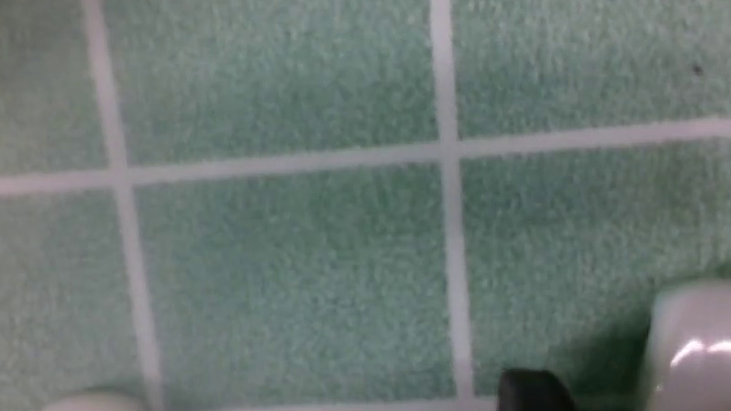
Seen from the camera, the spot at pixel (x=614, y=327) lies at a depth of 12 centimetres.
The range from the camera to the spot at pixel (x=623, y=15) is 11 centimetres.
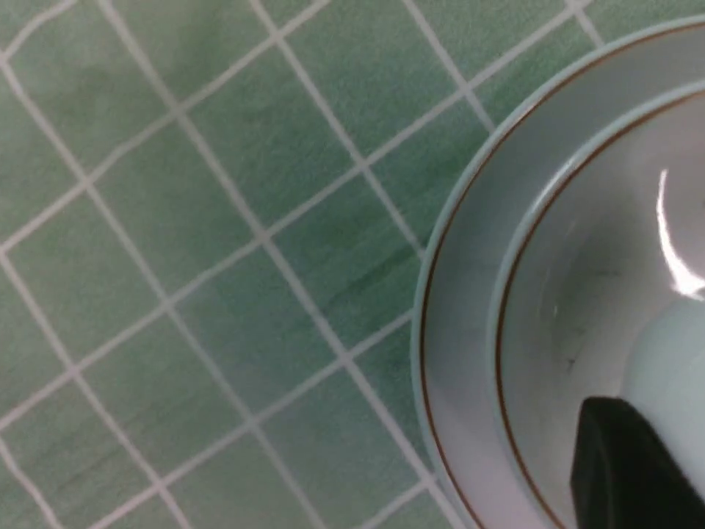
Seen from the camera, the spot at pixel (x=10, y=26) lies at a depth of 23 centimetres.
The range from the camera to the spot at pixel (x=698, y=194) is 18 centimetres.
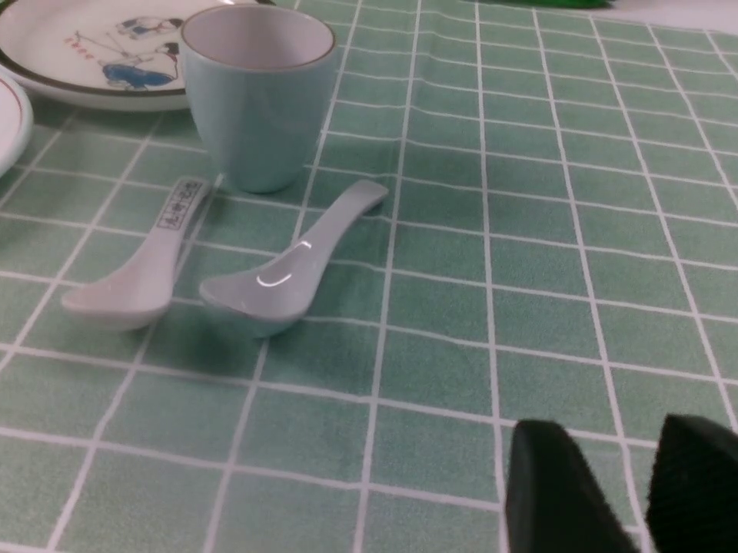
Seen from the camera, the spot at pixel (x=386, y=275) lies at a depth of 33 centimetres.
The range from the camera to the spot at pixel (x=440, y=413) is 28 centimetres.
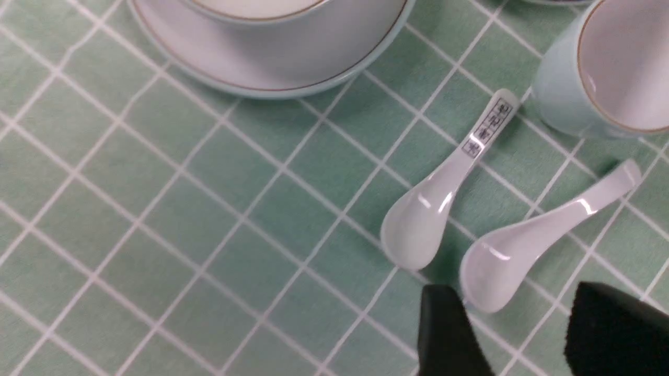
Seen from the camera, the spot at pixel (x=204, y=38) lies at a depth of 28 centimetres.
The range from the camera to the spot at pixel (x=18, y=356) is 28 centimetres.
